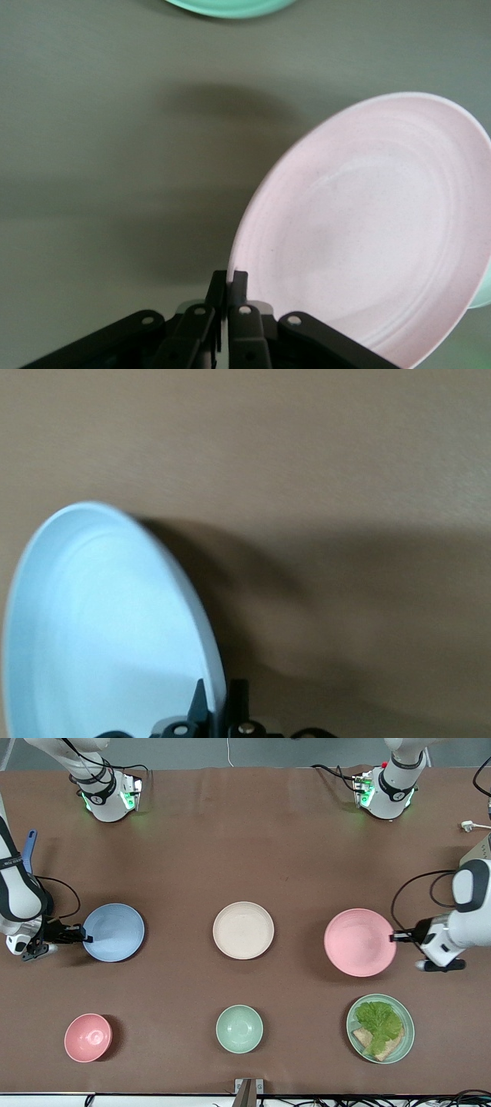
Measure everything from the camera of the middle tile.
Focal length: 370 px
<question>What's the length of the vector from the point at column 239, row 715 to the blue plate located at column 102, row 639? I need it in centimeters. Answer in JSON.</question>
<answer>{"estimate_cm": 11.3}</answer>
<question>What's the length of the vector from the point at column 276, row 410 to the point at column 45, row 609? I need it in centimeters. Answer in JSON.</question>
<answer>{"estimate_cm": 17.7}</answer>
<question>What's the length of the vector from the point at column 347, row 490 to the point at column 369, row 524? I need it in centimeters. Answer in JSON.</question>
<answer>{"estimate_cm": 1.7}</answer>
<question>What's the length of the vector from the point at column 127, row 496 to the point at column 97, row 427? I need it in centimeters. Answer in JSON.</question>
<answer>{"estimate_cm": 5.0}</answer>
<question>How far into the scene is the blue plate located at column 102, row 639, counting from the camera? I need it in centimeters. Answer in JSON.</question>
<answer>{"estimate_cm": 20.9}</answer>
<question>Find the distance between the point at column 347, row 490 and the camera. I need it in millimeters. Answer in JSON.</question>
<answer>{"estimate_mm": 159}</answer>
